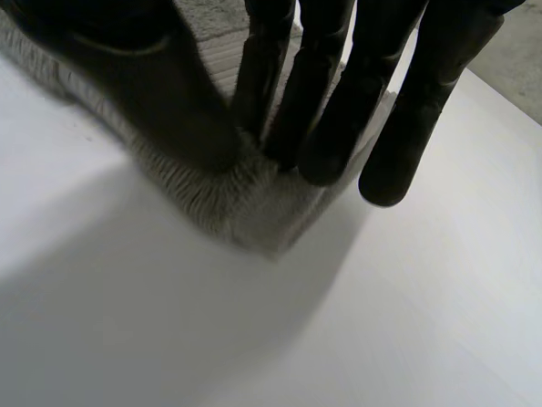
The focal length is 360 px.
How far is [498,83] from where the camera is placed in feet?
1.812

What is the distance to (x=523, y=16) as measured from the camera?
1.643 feet

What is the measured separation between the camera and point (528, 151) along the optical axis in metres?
0.431

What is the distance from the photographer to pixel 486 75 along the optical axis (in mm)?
556

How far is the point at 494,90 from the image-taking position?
1.801 feet

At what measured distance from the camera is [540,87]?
527 mm

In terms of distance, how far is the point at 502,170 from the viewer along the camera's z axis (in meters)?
0.356
